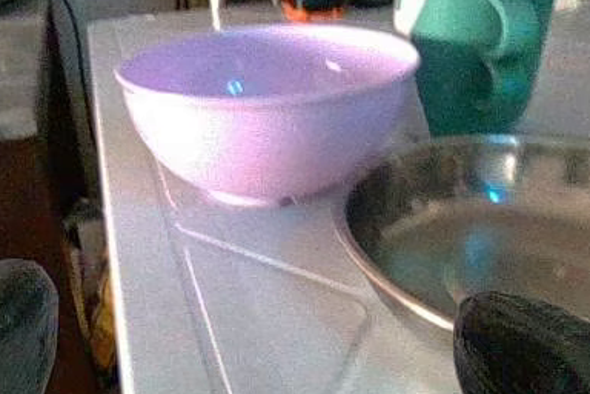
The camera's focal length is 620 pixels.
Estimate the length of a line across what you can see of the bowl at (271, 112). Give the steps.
Real size: about 12.2 cm
Edges: (140, 135), (411, 88)
Apparent size = sqrt((411 - 140)^2 + (135 - 88)^2) = 275 px
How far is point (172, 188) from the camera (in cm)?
32.5
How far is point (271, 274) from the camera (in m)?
0.26
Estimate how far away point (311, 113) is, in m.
0.24
